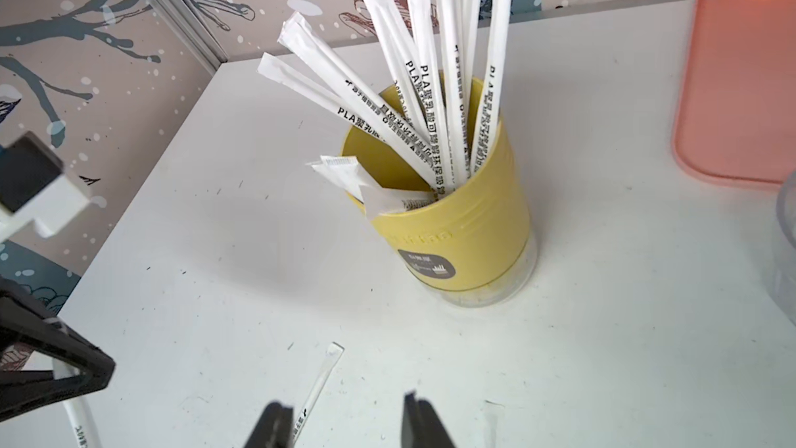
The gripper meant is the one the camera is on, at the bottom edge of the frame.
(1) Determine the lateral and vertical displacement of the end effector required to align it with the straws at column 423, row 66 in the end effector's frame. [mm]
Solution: Right 53 mm / up 12 mm.
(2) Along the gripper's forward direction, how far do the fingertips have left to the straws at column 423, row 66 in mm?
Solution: Around 235 mm.
